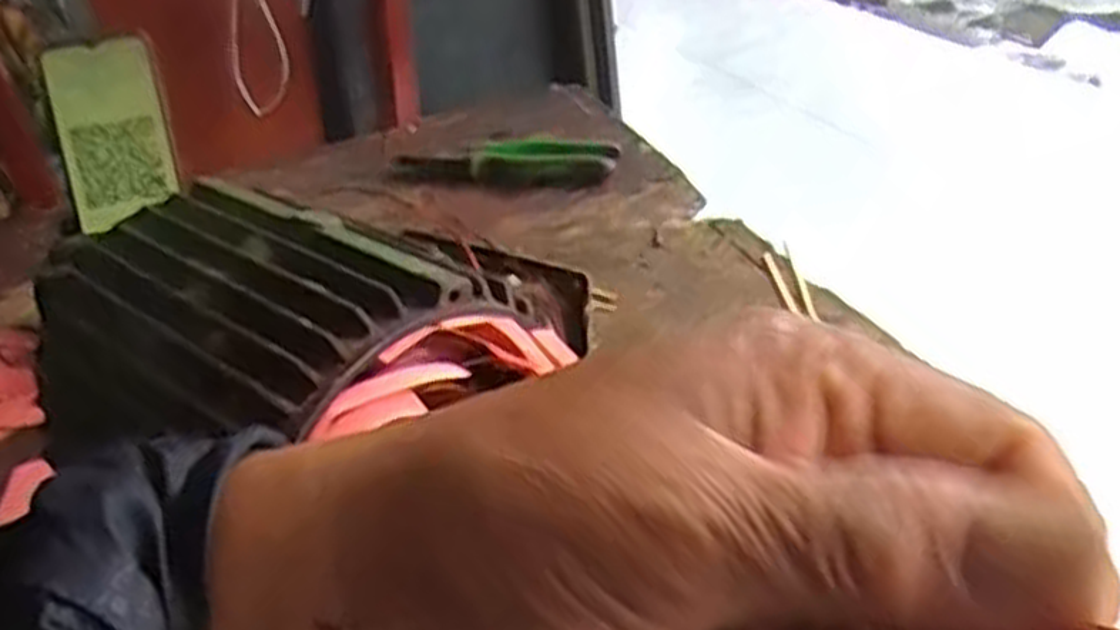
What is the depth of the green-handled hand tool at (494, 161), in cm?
94.8
